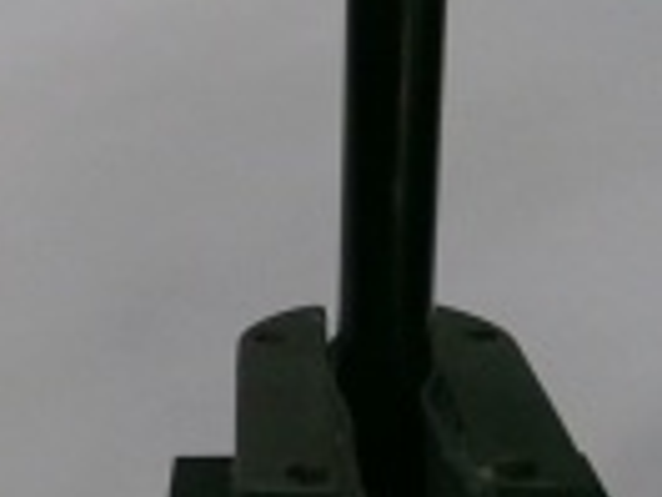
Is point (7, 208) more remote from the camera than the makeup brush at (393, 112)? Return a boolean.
True
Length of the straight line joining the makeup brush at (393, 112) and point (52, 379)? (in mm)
157
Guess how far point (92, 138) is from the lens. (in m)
0.267
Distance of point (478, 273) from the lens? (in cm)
24.0
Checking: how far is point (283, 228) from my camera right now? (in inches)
9.8
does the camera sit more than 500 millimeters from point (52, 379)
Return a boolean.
False
